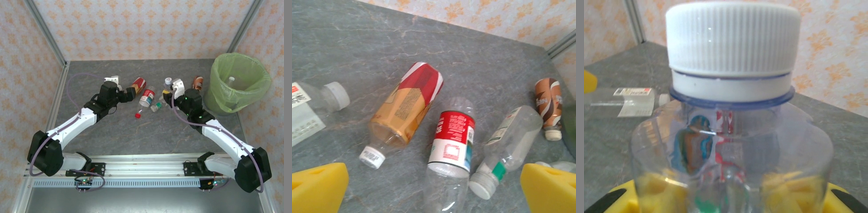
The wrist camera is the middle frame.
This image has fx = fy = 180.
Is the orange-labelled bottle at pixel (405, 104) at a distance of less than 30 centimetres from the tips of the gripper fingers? yes
